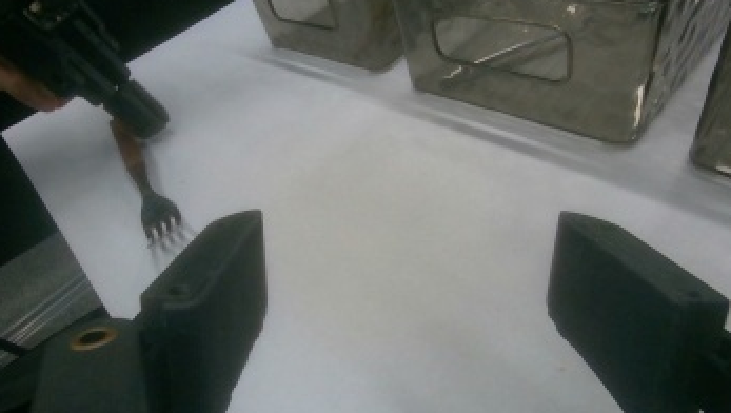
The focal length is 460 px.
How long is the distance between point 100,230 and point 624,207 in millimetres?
307

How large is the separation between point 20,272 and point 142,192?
48.76 inches

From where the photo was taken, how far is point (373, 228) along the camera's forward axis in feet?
0.788

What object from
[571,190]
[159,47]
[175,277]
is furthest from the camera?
[159,47]

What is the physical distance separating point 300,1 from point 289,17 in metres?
0.029

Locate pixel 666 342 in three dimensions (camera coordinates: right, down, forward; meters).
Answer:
(0.046, 0.021, 0.069)

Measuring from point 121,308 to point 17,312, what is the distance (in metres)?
1.202

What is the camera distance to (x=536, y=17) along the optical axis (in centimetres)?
21.7

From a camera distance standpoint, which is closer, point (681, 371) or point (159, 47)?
point (681, 371)

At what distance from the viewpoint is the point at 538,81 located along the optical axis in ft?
0.789

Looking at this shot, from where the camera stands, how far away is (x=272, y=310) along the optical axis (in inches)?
8.67

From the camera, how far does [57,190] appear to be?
349 mm

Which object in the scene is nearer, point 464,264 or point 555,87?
point 464,264

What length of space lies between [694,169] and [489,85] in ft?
0.365

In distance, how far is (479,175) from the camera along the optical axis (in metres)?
0.248

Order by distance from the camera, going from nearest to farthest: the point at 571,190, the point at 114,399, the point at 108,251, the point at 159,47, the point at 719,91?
the point at 114,399
the point at 719,91
the point at 571,190
the point at 108,251
the point at 159,47

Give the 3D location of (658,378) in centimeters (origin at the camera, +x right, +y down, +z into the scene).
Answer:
(4.6, 2.7, 7.1)

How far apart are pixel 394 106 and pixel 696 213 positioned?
183mm

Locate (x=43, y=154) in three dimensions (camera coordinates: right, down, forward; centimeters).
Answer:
(-28.0, -4.5, 39.5)

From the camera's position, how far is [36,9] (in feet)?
0.933

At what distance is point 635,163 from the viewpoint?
0.226 m

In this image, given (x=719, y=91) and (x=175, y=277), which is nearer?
(x=175, y=277)

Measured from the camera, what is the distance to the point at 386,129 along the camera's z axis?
0.298 meters
